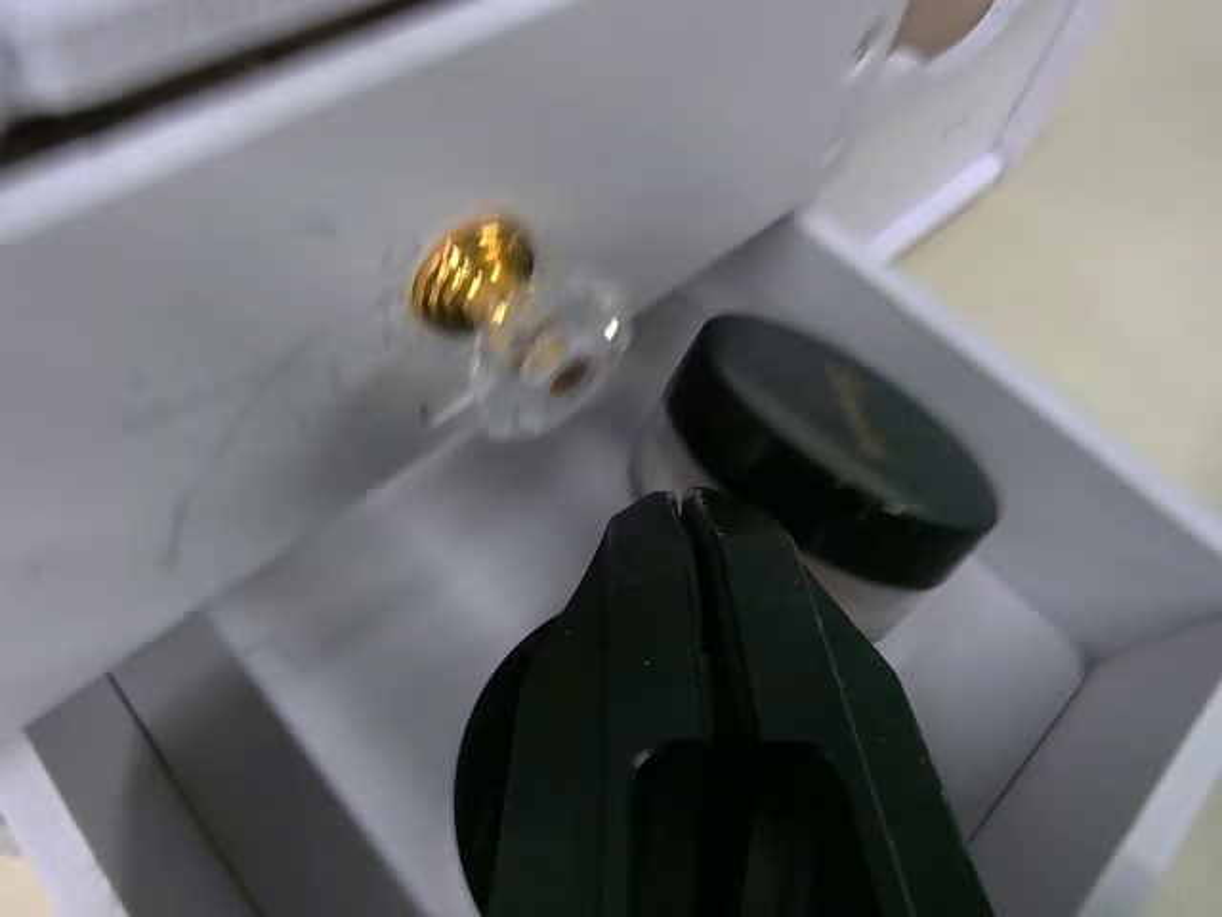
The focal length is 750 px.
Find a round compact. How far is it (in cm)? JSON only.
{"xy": [770, 419], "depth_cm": 10.0}
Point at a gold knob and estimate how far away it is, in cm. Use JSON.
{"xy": [468, 277], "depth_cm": 7.8}
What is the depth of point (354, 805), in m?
0.124
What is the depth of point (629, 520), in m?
0.083
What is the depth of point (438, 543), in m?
0.145
